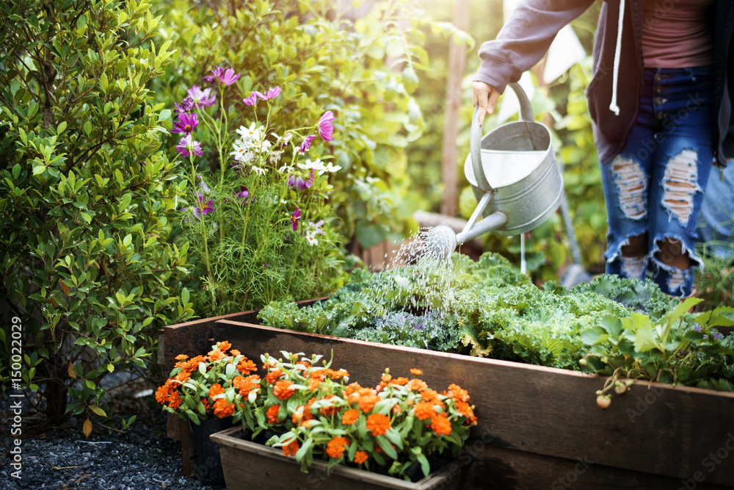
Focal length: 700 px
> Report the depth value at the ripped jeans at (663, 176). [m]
Around 1.845 m.
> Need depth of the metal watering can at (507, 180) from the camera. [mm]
Around 1829 mm.
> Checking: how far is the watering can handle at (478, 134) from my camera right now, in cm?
Around 158.8 cm.
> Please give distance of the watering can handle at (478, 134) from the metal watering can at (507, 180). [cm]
Around 27.9 cm.
